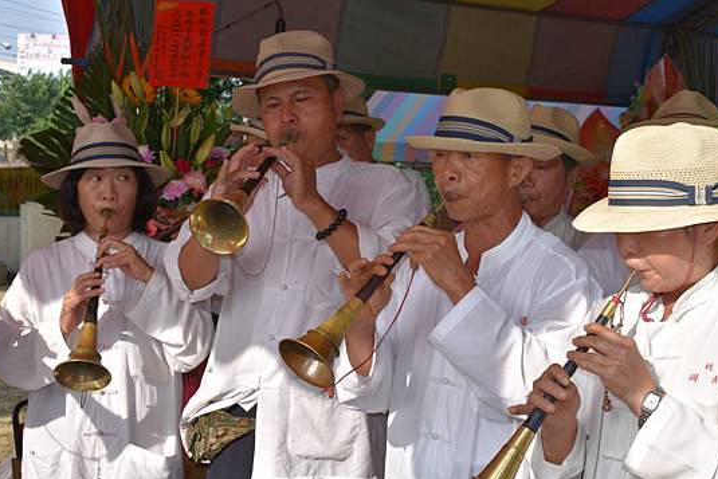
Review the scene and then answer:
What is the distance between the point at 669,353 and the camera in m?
2.21

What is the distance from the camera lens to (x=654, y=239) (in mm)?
2206

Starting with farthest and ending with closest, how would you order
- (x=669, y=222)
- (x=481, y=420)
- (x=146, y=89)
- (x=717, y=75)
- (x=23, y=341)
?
(x=717, y=75) → (x=146, y=89) → (x=23, y=341) → (x=481, y=420) → (x=669, y=222)

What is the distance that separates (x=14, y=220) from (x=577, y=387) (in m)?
16.5

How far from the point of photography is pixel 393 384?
2.95 metres

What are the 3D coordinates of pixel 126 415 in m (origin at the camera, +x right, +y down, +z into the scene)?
(-0.87, 0.66, 3.67)

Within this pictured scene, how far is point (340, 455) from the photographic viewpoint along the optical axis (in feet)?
10.5

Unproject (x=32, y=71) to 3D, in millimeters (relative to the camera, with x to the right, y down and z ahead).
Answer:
(-21498, -11060, 64509)

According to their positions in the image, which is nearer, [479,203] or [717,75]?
[479,203]

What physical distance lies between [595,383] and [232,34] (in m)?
5.02

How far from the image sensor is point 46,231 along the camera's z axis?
6.35 m

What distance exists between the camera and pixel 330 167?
3.51 m

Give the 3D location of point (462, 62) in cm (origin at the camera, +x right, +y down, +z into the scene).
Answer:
(83, -142, 779)

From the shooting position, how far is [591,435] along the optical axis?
2419mm

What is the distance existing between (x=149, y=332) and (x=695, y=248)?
6.89 feet

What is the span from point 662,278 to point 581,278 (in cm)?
51

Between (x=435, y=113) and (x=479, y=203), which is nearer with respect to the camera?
(x=479, y=203)

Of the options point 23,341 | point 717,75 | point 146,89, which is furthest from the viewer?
point 717,75

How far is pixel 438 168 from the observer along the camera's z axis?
9.23 ft

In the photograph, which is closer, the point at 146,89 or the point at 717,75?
the point at 146,89

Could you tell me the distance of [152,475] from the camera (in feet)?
12.1

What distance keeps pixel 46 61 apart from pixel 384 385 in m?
68.9

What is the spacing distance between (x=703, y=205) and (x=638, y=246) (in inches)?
6.7
